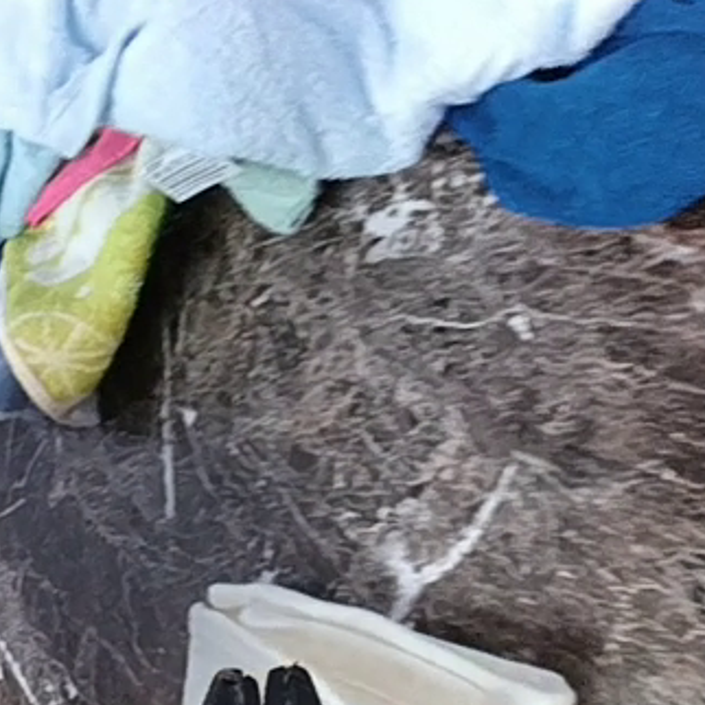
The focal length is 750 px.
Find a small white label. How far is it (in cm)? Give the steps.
Position in the image: (178, 174)
Opposite edges: (144, 166), (218, 185)
Apparent span = sqrt((218 - 144)^2 + (185 - 166)^2) = 76 px
Physical span: about 2.6 cm
Distance from the camera = focal length * physical span / apparent span = 750 * 2.6 / 76 = 25.7 cm
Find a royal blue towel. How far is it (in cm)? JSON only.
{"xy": [607, 143], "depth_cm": 17.0}
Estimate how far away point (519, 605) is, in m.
0.181
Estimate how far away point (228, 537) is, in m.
0.264
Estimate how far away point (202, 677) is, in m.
0.245
